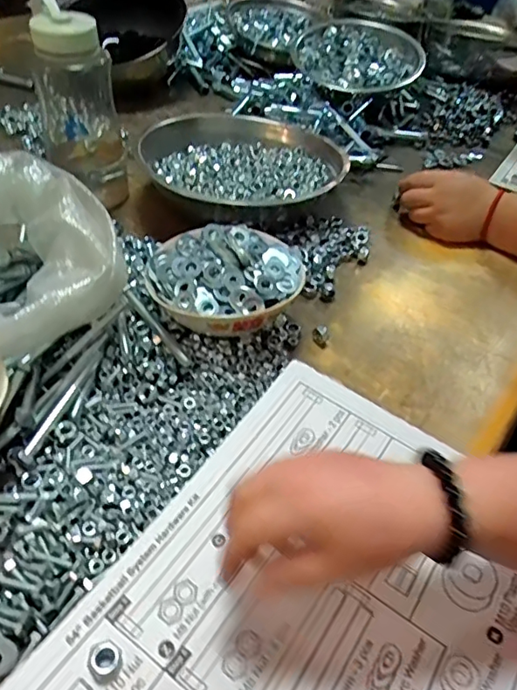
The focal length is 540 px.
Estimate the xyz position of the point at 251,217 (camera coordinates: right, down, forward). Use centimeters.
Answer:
(-0.8, -14.5, 61.2)

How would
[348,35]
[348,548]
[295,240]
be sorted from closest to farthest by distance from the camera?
[348,548] → [295,240] → [348,35]

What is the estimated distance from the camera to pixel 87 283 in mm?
412

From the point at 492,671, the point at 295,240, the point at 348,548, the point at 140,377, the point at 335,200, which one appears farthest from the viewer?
the point at 335,200

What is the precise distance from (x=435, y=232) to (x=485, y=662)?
489 mm

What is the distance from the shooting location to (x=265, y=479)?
0.950 ft

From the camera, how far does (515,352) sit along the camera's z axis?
537 mm

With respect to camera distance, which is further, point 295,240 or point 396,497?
point 295,240

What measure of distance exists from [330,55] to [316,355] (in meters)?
0.633

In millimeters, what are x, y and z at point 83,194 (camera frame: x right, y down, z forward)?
(-152, -131, 469)

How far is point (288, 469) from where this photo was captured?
28.6 cm

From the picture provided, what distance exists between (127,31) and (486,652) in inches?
42.70

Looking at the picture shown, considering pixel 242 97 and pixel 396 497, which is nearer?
pixel 396 497

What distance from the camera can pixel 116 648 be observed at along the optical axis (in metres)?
0.303

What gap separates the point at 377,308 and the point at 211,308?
7.85 inches

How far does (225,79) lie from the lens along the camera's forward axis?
38.33 inches

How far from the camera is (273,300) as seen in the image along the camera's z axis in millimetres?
475

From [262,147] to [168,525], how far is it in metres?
0.551

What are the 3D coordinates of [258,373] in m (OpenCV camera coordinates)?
(0.000, 0.025, 0.477)

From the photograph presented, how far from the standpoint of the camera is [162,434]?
43.2cm

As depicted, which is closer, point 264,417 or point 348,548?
point 348,548

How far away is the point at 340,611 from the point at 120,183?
1.876ft

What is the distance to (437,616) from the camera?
32.9cm
